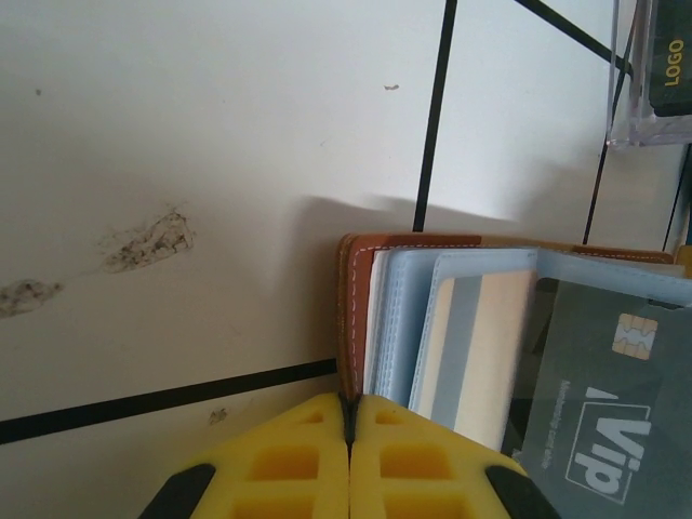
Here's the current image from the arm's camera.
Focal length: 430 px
### Can you tell how far point 627,320 is from the camera? Answer in centimetres.
11 cm

### how far away is point 175,159 from the camera in this shot
Answer in centimetres.
7 cm

### Estimate depth: point 102,247. Answer in centimetres.
7 cm

### Distance of point 637,169 from the lens? Answer in centimetres.
19 cm

### i need the depth for point 145,354
Answer in centimetres.
8 cm

